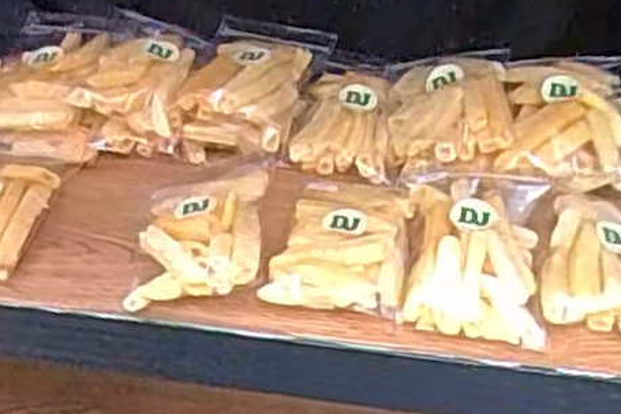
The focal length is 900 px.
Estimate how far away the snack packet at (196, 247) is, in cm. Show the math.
Endpoints: (266, 168), (125, 310)
Real size ≈ 13.4 cm
Size in pixels = √((266 − 125)² + (310 − 168)²) = 200 px
Depth = focal length × real size ÷ size in pixels = 900 × 13.4 ÷ 200 = 60.3 cm
